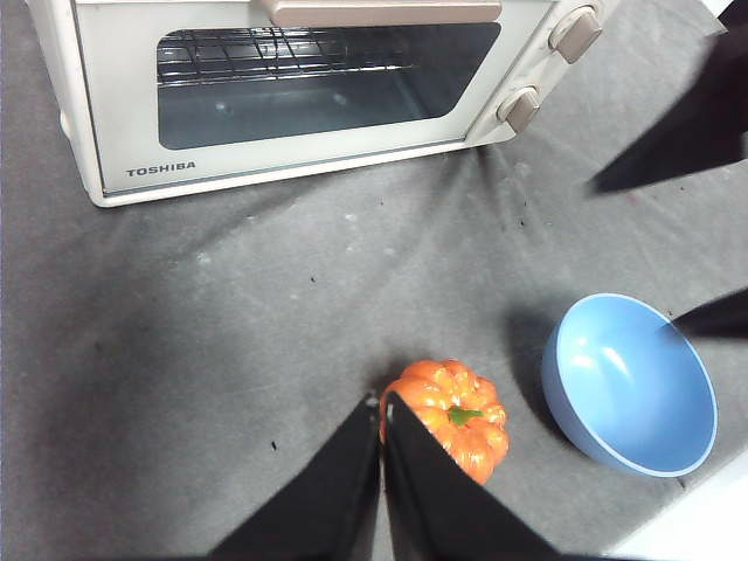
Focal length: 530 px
Question: In gripper terms, how much left/right and up/down until the tool tip points at the bowl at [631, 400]?
A: left: 8.0 in / down: 6.8 in
B: right: 8.0 in / down: 6.8 in
C: right: 8.0 in / up: 6.8 in
D: left: 8.0 in / up: 6.8 in
Answer: B

Question: In gripper terms, how much left/right and up/down until the tool tip points at the pumpkin?
A: right: 1.7 in / up: 4.5 in
B: left: 1.7 in / down: 4.5 in
C: right: 1.7 in / down: 4.5 in
D: left: 1.7 in / up: 4.5 in
Answer: C

